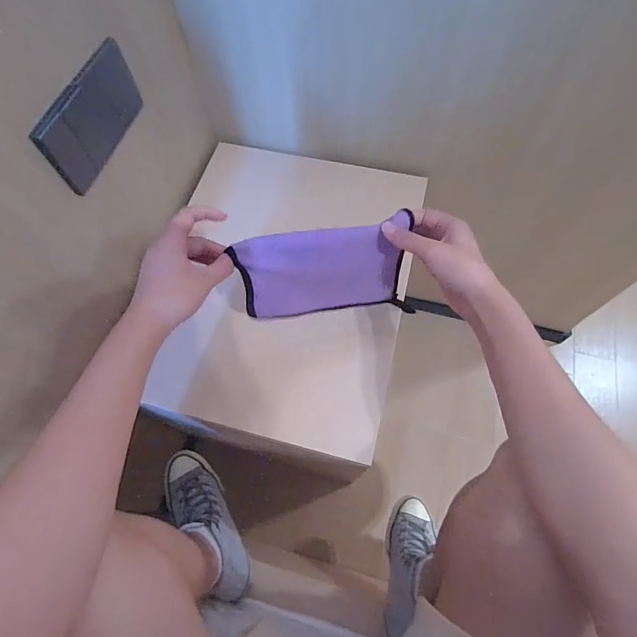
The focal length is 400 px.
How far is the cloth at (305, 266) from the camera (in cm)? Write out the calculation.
Endpoints: (233, 265), (403, 251)
Real size ≈ 19.9 cm
Apparent size = √((403 − 233)² + (265 − 251)²) = 171 px
Distance = focal length × real size ÷ apparent size = 400 × 19.9 ÷ 171 = 46.5 cm
